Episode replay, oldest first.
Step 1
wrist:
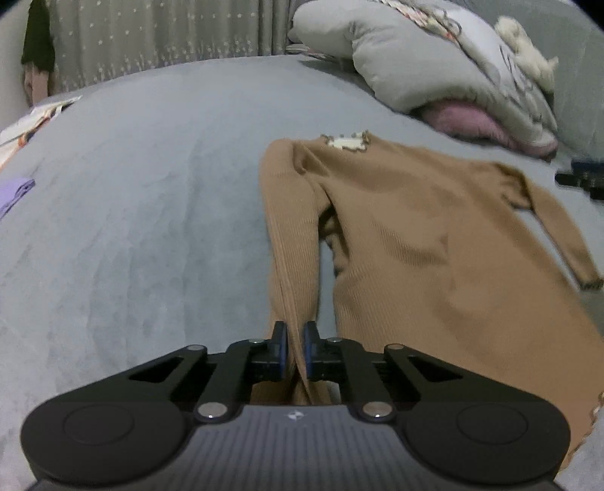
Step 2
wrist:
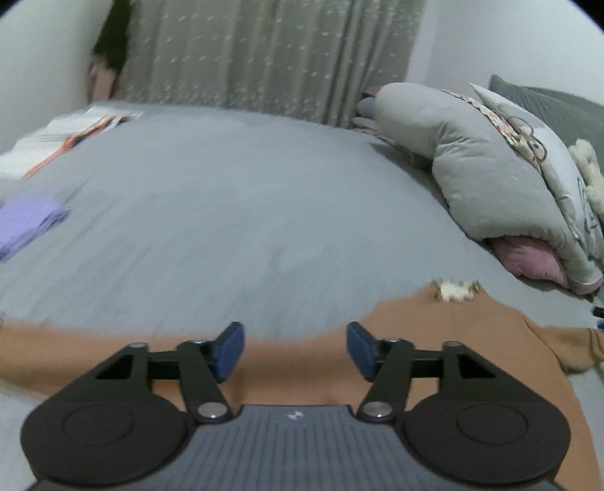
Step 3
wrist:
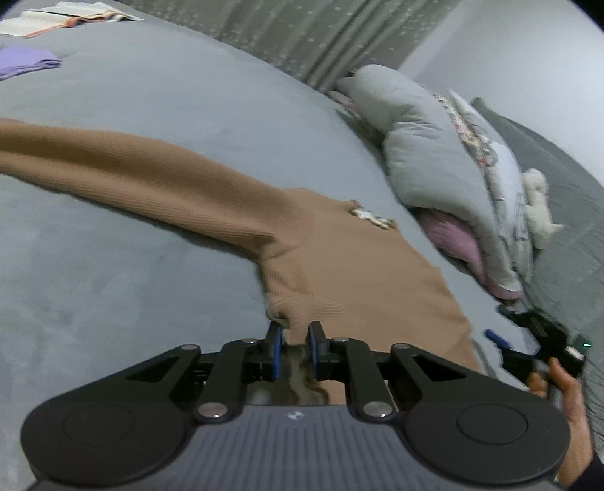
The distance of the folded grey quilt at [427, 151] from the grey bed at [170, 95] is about 58.8 centimeters.
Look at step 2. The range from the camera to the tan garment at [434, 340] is 25.7 centimeters.
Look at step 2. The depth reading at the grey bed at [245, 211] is 39.7 centimeters.
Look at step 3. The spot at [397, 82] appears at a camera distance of 76.4 centimeters.
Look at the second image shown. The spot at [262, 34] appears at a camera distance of 151.3 centimeters.
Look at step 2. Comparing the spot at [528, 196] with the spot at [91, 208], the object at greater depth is the spot at [528, 196].
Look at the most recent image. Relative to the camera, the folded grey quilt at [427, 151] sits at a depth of 61.5 centimeters.
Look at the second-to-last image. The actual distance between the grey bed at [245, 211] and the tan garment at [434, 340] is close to 29.8 centimeters.
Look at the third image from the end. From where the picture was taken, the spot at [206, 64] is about 89.2 centimeters away.
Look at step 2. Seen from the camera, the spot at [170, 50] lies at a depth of 150.1 centimeters.
